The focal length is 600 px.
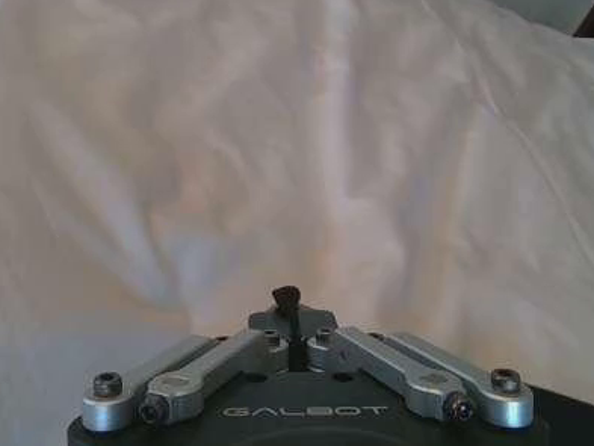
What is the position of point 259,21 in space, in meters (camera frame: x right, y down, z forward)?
(-0.036, -0.191, 0.555)

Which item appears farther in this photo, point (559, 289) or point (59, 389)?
point (559, 289)

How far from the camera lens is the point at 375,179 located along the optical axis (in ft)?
1.33

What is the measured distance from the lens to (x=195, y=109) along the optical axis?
1.226 ft

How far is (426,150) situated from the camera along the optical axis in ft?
1.57

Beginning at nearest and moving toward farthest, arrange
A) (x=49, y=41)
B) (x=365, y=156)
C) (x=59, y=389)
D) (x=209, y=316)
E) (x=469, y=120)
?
(x=59, y=389), (x=209, y=316), (x=49, y=41), (x=365, y=156), (x=469, y=120)

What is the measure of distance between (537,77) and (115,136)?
2.467 feet

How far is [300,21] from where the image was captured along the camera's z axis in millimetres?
614

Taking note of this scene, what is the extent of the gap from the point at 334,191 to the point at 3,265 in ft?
0.73

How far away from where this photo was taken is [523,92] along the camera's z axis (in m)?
0.78

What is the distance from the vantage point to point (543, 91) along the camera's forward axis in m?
0.83

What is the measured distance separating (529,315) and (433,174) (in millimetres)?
138

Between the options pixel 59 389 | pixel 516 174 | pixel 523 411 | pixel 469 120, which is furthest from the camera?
pixel 469 120

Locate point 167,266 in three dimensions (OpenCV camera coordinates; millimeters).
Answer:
(-56, 19, 255)

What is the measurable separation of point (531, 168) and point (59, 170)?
41.6 centimetres

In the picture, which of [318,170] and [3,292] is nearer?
[3,292]

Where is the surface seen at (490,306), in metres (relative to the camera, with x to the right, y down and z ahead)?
(0.105, 0.045, 0.336)

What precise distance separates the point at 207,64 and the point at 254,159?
0.11 metres

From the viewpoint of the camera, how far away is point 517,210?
45.9cm

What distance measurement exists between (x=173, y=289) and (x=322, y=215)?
0.412ft

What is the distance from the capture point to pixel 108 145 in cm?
28.5

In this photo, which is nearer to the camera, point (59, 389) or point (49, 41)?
point (59, 389)

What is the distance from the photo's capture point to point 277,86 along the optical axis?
0.46 meters
